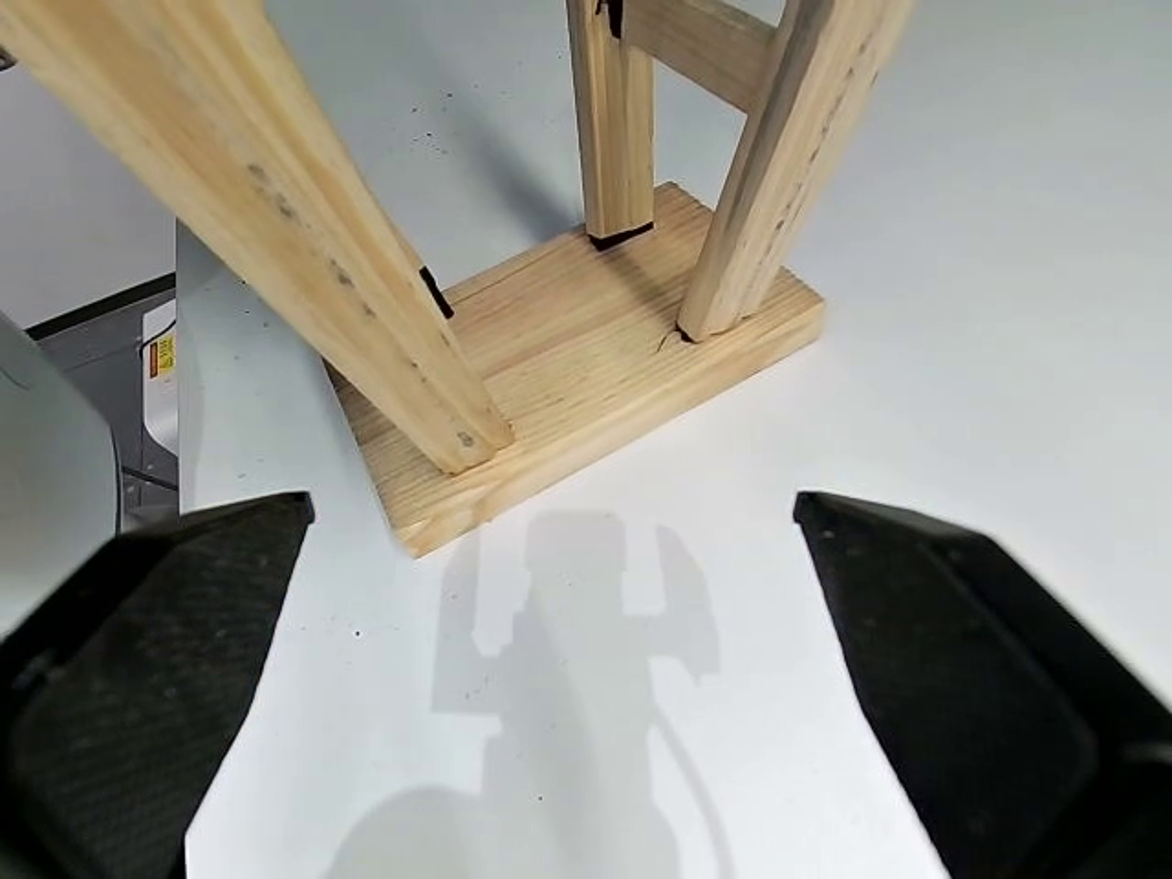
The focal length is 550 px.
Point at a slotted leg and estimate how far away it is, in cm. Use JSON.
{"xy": [189, 86], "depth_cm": 10.1}
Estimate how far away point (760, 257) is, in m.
0.221
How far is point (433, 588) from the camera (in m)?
0.248
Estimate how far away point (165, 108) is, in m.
0.103
